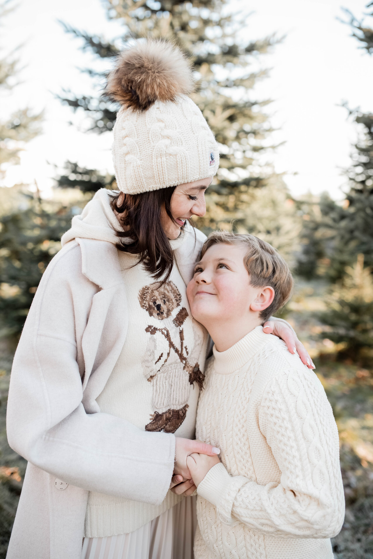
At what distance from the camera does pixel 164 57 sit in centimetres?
150

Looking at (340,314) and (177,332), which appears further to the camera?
(340,314)

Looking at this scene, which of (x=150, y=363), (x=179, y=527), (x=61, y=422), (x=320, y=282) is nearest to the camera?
(x=61, y=422)

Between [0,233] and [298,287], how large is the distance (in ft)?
26.9

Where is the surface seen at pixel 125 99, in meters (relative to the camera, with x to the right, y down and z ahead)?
(-0.26, -0.77, 1.52)

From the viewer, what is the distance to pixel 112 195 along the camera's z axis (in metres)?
1.74

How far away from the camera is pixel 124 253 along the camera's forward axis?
1.64 meters

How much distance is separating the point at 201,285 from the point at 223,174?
167 inches

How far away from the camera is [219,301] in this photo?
1.67 metres

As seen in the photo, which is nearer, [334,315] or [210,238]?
[210,238]

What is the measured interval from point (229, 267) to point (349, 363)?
550 centimetres

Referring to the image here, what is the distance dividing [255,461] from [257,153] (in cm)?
517

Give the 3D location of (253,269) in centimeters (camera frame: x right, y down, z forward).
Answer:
(33, -5, 176)

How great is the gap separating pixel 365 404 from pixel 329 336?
148 centimetres

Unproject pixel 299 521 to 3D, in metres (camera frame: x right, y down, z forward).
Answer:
(0.40, 0.86, 1.27)

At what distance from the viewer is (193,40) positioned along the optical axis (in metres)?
5.27

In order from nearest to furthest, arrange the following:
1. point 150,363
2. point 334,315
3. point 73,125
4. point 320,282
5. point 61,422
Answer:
point 61,422 < point 150,363 < point 73,125 < point 334,315 < point 320,282

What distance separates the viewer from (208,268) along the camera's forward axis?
180cm

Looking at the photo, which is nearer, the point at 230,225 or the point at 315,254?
the point at 230,225

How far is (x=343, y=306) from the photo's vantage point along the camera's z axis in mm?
6293

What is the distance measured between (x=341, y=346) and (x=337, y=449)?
5692 mm

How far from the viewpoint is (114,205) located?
1637mm

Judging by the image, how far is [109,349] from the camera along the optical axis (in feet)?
4.74
